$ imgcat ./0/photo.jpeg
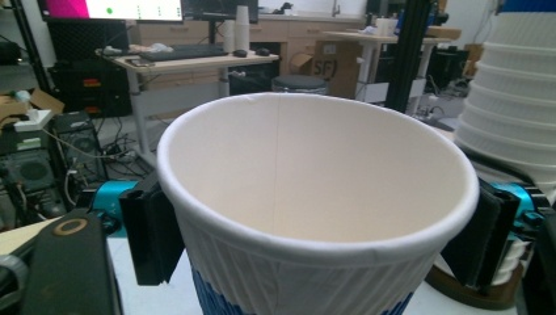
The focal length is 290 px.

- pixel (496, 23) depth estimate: 0.7 feet
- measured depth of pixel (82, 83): 7.5 feet
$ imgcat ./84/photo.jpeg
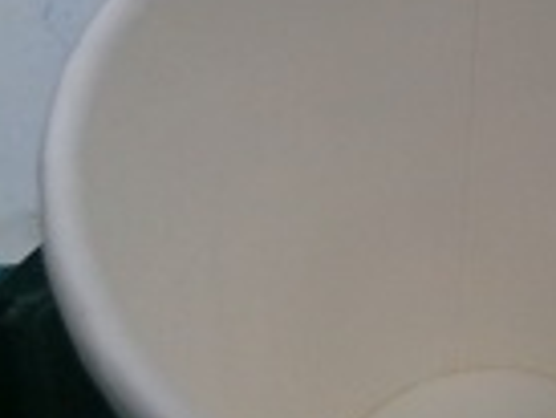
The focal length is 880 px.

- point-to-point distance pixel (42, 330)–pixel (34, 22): 0.6 feet
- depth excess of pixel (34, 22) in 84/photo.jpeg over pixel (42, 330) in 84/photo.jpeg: 0.5 feet
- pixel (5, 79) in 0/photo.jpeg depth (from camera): 7.3 feet
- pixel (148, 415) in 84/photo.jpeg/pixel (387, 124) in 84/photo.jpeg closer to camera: Pixel (148, 415) in 84/photo.jpeg
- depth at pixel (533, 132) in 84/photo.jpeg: 0.3 feet
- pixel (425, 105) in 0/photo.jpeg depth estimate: 9.8 feet
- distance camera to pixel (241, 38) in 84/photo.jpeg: 0.3 feet
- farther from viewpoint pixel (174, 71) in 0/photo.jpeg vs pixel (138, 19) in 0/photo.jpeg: Pixel (138, 19) in 0/photo.jpeg
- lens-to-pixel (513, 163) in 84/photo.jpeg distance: 0.3 feet
